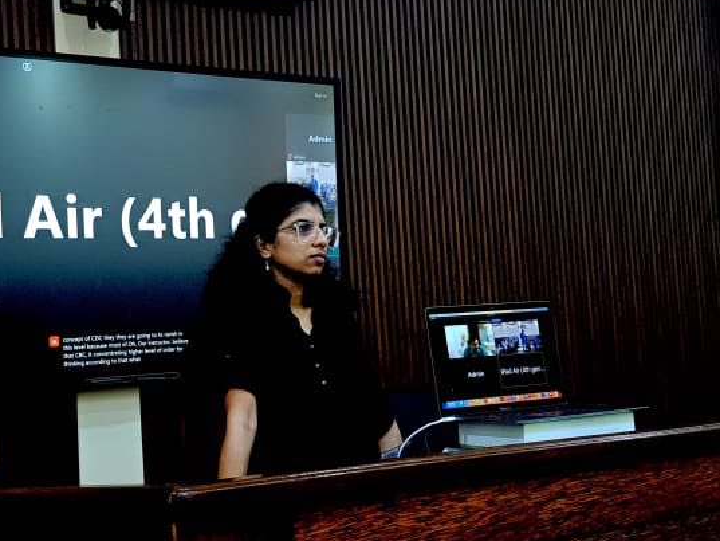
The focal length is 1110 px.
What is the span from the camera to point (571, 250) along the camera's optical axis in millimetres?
4478

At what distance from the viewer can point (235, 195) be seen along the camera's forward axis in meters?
3.35

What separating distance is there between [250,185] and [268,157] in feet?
0.40

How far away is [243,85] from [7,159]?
2.69 feet

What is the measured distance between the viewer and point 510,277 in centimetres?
425

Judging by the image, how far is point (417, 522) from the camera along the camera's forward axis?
1.36 metres

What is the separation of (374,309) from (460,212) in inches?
22.3

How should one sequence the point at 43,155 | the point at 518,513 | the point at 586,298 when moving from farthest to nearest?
the point at 586,298 → the point at 43,155 → the point at 518,513

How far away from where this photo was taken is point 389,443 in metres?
2.92

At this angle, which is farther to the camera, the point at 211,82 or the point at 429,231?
the point at 429,231

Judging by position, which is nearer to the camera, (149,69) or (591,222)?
(149,69)

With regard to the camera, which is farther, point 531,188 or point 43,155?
point 531,188

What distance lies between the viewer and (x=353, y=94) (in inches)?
152

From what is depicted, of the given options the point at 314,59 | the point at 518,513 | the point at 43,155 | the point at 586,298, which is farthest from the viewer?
the point at 586,298

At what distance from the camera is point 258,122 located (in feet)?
11.3

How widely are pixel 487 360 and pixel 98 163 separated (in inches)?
48.8

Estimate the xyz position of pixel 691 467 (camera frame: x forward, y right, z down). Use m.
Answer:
(1.73, 0.49, 0.29)

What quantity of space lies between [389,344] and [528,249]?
810mm

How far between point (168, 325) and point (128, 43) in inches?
33.7

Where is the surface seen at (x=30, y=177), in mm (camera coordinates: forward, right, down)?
(2947, -898, -254)

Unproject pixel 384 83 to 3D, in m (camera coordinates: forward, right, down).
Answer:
(3.96, 0.08, -0.65)

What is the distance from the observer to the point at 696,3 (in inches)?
201

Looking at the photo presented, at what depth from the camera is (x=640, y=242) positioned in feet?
15.5
